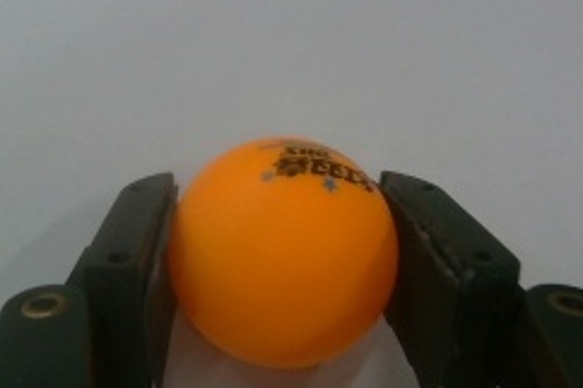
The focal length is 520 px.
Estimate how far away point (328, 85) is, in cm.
14.6
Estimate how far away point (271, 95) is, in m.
0.143
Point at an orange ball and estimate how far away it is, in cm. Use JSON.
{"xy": [285, 234], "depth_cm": 6.6}
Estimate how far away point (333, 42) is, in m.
0.156
